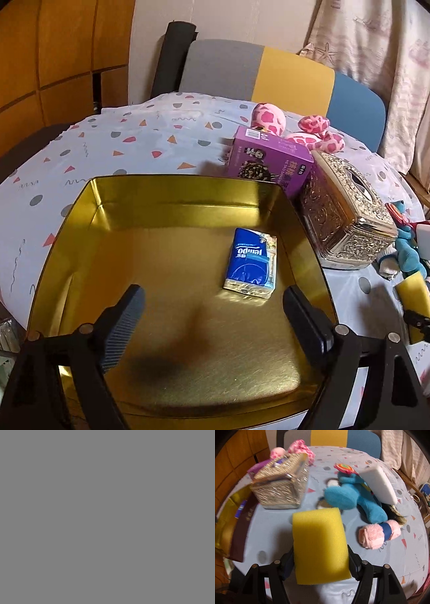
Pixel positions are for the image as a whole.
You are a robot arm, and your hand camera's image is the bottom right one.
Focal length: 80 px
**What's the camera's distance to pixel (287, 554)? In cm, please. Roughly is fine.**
8 centimeters

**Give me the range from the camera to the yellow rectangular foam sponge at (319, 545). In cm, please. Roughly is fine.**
9 centimeters

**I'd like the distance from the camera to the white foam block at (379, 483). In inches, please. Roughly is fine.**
5 inches

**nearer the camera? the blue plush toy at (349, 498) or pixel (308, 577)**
pixel (308, 577)

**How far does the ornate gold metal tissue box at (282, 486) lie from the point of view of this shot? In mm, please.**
132 millimeters

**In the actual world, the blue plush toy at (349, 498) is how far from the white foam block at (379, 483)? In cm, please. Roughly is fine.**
8 centimeters

